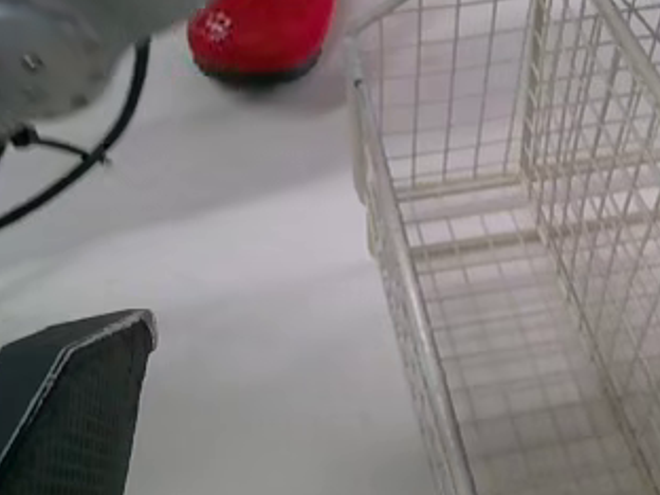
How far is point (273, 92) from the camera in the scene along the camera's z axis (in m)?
0.416

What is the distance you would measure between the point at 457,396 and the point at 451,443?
0.348 ft

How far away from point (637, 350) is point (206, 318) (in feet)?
0.534

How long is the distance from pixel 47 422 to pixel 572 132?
0.905ft

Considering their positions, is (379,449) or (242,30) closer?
(379,449)

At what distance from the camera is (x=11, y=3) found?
0.203m

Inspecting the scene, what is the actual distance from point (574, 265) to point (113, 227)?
0.195 m

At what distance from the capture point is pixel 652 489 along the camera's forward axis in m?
0.255

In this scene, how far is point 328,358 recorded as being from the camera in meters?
0.308

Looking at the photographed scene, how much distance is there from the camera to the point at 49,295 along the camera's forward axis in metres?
0.346

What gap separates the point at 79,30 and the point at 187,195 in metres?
0.168

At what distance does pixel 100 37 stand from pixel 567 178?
7.65 inches

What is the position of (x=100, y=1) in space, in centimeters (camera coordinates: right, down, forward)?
(-5.5, -5.8, 20.5)

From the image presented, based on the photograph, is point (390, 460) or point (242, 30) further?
point (242, 30)

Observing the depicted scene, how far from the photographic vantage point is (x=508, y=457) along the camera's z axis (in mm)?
271

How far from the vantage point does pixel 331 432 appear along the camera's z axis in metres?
0.287

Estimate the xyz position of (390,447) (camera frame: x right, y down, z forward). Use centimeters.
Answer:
(2.0, 6.8, 28.0)

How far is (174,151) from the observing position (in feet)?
1.302

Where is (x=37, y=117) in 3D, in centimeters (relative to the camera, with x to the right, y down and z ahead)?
(-8.0, -3.5, 23.5)

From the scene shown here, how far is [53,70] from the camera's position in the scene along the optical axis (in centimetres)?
21.9
